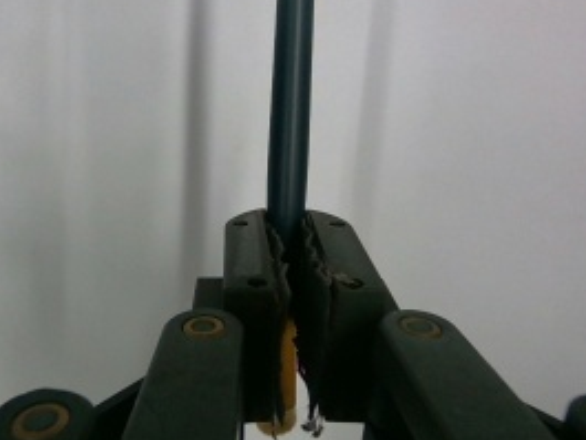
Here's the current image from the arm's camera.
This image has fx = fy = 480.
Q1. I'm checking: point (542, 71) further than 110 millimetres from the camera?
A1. yep

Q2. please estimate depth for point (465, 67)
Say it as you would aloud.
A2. one hundred seventy-five millimetres

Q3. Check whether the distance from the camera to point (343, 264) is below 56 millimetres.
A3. nope

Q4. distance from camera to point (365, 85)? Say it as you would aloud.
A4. one hundred seventy-three millimetres

